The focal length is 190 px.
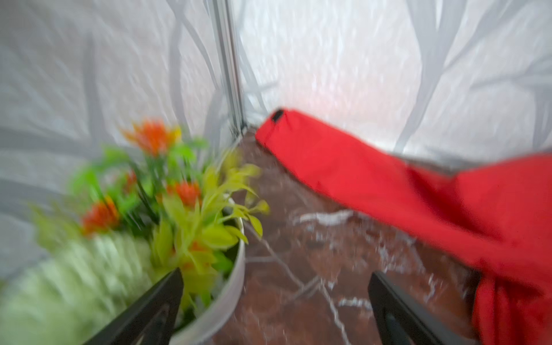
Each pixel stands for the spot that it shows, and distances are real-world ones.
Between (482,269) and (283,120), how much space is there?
36.9 centimetres

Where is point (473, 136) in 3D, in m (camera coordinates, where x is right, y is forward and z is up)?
(0.386, 0.377, 0.065)

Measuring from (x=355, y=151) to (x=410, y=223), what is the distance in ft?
0.548

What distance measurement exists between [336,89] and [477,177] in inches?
10.48

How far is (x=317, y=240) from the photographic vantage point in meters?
0.284

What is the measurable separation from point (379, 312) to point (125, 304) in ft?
0.467

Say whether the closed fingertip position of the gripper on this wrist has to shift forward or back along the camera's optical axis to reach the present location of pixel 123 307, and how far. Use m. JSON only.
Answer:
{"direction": "forward", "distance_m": 0.024}

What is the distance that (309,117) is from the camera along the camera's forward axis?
1.419ft

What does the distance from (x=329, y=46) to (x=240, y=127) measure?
10.55 inches

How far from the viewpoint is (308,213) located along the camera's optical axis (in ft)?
1.035

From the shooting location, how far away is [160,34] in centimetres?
28.0

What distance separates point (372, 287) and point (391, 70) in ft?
1.251

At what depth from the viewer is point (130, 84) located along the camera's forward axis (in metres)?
0.255

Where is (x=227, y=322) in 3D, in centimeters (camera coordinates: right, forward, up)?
(-5.4, 22.1, -16.0)

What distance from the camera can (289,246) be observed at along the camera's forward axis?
0.913 ft

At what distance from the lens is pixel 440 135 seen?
1.297 feet

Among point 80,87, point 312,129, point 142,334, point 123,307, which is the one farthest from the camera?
point 312,129

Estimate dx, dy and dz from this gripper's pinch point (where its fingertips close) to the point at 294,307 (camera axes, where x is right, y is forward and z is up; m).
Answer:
(0.024, 0.136, -0.099)

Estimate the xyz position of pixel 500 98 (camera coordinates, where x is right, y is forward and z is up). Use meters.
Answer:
(0.382, 0.328, 0.117)

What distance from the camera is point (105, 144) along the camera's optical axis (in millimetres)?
241

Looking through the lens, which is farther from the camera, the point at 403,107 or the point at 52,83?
the point at 403,107

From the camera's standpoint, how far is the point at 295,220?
30.6cm

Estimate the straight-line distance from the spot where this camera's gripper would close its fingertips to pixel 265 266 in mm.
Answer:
180

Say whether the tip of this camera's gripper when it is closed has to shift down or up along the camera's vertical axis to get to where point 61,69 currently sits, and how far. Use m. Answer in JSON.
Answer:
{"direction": "up", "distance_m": 0.146}

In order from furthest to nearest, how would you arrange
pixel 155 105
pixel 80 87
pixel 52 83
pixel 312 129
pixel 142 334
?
pixel 312 129
pixel 155 105
pixel 80 87
pixel 52 83
pixel 142 334

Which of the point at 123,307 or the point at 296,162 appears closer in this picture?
the point at 123,307

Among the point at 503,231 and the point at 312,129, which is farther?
the point at 312,129
